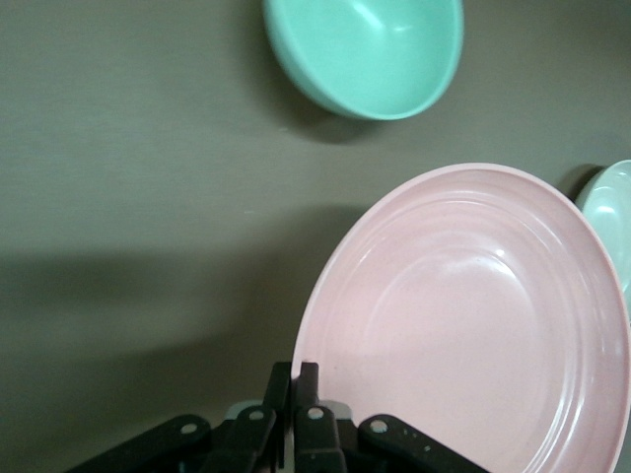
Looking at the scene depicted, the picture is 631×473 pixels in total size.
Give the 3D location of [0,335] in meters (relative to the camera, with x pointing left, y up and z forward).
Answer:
(0.164, -0.049, 0.195)

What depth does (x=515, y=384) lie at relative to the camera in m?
0.20

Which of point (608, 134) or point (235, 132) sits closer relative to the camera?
point (235, 132)

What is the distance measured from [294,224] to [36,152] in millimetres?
152

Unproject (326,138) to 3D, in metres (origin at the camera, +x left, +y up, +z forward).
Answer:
(-0.006, 0.074, 0.275)

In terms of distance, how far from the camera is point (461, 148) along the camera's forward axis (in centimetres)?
33.9

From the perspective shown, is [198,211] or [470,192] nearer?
[470,192]

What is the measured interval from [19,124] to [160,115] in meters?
0.07

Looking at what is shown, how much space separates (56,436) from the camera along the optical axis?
209 mm

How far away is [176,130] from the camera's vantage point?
0.748 ft

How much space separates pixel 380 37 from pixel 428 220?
174 millimetres

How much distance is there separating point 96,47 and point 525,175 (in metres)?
0.23

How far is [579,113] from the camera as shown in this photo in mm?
418

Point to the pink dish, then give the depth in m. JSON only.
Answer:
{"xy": [473, 325], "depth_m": 0.188}

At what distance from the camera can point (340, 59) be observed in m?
0.27

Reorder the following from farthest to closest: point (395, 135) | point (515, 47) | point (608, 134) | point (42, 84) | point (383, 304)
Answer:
point (608, 134) > point (515, 47) > point (395, 135) > point (42, 84) > point (383, 304)

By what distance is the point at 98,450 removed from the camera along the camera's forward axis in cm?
21.9

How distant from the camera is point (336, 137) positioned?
279 millimetres
